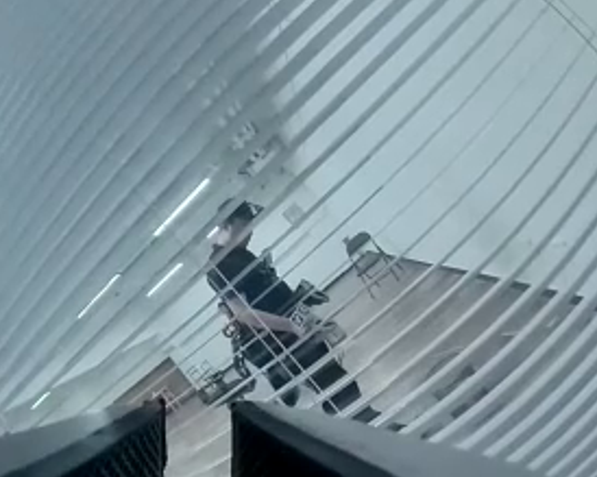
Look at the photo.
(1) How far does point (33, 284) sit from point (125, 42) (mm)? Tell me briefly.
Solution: approx 255 mm
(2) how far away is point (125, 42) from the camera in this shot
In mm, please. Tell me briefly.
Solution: About 243 mm.
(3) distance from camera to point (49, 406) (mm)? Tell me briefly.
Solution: About 252 mm.
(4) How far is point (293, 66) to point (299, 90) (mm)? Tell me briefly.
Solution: Looks like 20 mm.
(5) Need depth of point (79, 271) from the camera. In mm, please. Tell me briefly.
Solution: Depth: 249 mm.
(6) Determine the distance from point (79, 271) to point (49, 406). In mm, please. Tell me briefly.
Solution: Straight line: 160 mm.
